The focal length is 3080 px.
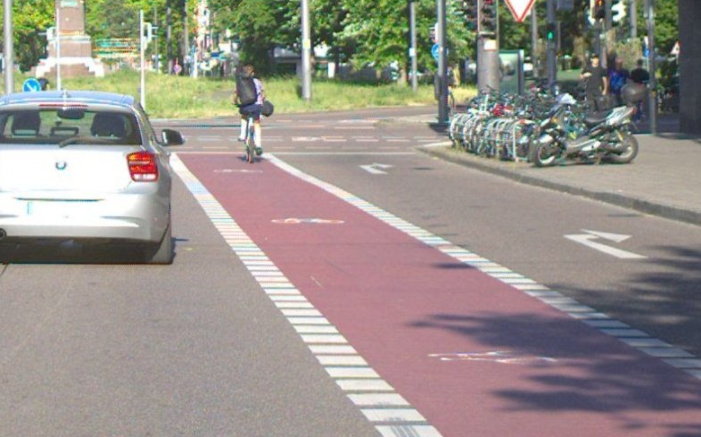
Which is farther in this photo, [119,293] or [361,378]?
[119,293]

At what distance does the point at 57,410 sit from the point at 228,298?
767 centimetres

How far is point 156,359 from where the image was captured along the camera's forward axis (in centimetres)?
1677

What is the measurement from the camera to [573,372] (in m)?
16.5

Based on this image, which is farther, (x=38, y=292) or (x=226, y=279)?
(x=226, y=279)

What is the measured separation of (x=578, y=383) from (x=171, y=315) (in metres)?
5.13

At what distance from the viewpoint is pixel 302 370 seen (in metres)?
16.4

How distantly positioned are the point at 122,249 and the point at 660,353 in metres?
7.41

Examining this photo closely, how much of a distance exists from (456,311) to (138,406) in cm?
672

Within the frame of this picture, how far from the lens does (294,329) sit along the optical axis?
62.6 ft

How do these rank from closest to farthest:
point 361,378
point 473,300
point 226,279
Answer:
point 361,378, point 473,300, point 226,279

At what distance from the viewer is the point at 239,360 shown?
16927 mm

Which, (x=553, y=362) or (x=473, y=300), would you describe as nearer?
(x=553, y=362)

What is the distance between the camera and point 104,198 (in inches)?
934

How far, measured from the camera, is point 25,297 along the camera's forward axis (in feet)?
70.0

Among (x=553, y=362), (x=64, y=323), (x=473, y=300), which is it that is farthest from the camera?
(x=473, y=300)

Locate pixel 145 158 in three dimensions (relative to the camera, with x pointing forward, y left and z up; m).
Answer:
(23.89, 1.59, 0.46)

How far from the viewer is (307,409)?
14.4 meters

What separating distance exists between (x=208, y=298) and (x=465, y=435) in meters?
8.43

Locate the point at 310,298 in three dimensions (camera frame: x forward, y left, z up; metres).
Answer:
(21.68, 0.28, -0.56)

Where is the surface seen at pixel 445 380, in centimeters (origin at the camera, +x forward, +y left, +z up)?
(1587, -49, -82)

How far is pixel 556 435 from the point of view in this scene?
13.4 meters

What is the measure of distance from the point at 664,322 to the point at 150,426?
724cm
